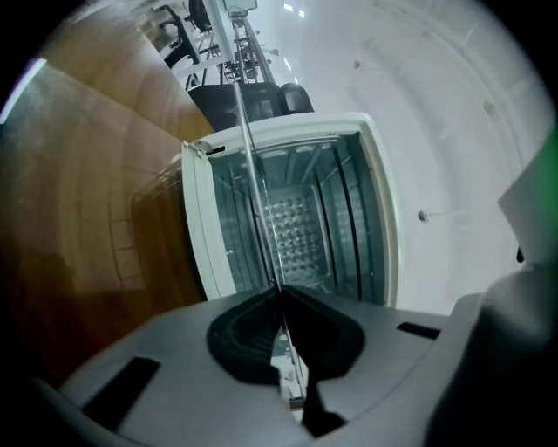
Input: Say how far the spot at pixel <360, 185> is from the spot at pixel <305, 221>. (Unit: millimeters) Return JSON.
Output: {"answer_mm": 225}
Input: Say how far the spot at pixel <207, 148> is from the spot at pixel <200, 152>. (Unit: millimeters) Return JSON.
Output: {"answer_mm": 9}
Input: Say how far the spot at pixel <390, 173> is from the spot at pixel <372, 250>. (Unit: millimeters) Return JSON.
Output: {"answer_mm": 119}
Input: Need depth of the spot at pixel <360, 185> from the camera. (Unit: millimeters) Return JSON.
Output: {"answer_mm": 185}
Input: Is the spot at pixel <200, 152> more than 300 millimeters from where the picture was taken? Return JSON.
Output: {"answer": false}
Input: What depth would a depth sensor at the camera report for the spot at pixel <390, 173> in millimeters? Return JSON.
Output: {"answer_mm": 137}
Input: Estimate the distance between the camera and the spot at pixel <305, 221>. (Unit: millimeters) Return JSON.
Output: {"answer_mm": 397}
